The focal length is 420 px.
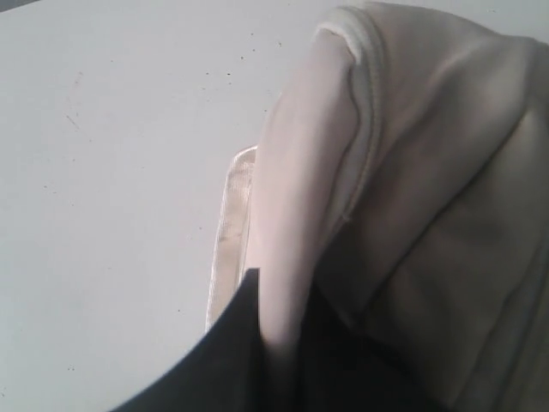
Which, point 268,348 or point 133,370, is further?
point 133,370

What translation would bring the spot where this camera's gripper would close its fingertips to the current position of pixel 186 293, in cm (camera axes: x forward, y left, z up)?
(19.5, 6.6, -4.7)

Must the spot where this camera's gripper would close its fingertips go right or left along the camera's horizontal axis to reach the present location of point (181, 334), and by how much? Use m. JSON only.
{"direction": "left", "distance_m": 0.068}

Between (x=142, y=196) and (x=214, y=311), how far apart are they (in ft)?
0.381

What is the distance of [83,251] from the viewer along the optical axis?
34.6 centimetres

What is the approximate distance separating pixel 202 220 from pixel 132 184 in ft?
0.241

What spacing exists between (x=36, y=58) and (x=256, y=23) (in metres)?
0.232

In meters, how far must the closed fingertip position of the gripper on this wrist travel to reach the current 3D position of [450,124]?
0.138

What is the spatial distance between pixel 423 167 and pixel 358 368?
150 mm

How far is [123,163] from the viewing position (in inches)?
14.49

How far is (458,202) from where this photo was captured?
0.710 ft

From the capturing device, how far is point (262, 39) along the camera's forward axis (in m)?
0.382

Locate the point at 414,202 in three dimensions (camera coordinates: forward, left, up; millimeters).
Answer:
(203, -68, -8)

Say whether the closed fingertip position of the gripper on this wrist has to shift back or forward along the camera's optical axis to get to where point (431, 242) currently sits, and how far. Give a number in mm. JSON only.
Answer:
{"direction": "forward", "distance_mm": 91}

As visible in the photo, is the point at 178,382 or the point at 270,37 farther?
the point at 270,37

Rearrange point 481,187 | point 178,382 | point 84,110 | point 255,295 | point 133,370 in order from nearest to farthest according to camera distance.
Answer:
point 178,382, point 255,295, point 481,187, point 133,370, point 84,110

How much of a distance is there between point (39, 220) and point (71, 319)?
94mm

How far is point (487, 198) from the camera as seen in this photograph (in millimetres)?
217

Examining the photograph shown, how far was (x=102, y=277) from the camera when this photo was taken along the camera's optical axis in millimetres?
334

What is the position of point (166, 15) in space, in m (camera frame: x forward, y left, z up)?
(0.420, 0.105, 0.169)

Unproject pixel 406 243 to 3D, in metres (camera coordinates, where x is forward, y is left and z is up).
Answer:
(0.203, -0.064, -0.027)

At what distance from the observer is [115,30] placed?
42.8cm

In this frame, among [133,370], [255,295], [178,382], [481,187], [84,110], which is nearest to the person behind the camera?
[178,382]

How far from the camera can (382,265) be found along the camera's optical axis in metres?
0.199

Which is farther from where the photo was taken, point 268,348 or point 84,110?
point 84,110

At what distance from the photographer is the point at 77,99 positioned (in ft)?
1.328

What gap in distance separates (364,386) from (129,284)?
294mm
